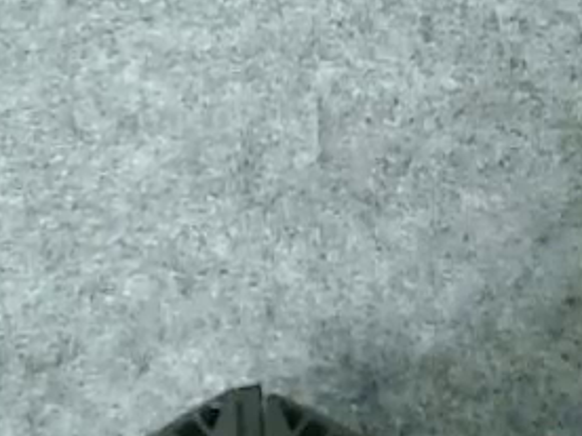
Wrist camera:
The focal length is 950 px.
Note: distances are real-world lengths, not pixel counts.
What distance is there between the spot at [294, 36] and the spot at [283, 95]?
0.014 m
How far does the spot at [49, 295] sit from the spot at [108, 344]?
0.015 m
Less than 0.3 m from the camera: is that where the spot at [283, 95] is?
yep
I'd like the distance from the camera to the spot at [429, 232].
0.177 m
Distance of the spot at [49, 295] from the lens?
0.178 m
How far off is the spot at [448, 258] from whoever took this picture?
0.175 m
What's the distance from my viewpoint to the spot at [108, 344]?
0.173 m
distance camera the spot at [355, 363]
0.168 m
